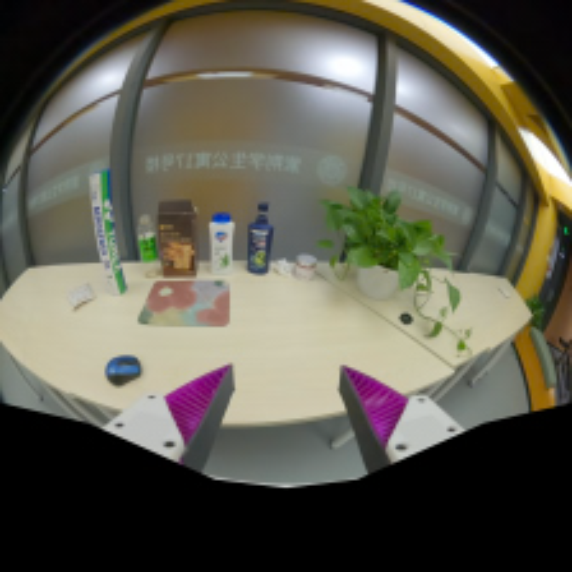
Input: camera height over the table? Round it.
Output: approx. 0.40 metres
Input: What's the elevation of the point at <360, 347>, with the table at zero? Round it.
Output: approx. 0.00 metres
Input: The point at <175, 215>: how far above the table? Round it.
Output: approx. 0.21 metres
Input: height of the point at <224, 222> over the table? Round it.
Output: approx. 0.18 metres
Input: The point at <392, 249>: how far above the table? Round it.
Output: approx. 0.20 metres
